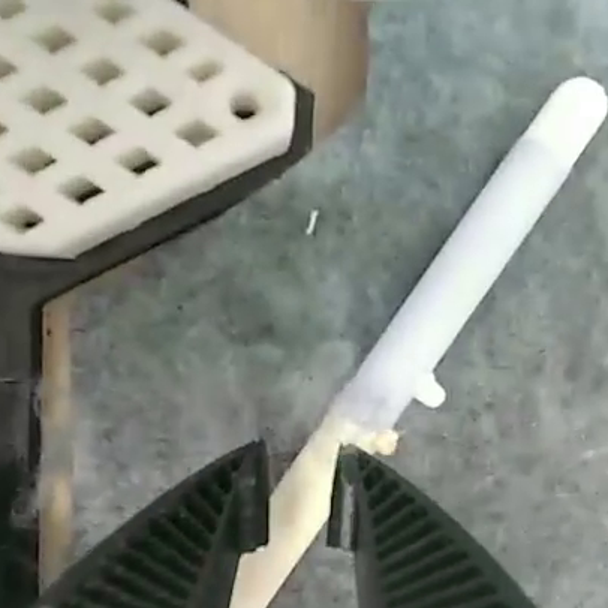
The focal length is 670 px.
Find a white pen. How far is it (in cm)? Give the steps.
Pixel: (479, 255)
Edge pixels: (371, 351), (442, 401)
Size in the image = sqrt((442 - 371)^2 + (401 - 351)^2) = 87 px
Real size: about 1.8 cm
Distance = focal length * real size / size in the image = 670 * 1.8 / 87 = 13.9 cm
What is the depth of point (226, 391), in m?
0.136
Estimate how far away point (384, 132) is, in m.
0.134
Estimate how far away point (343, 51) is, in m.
0.131
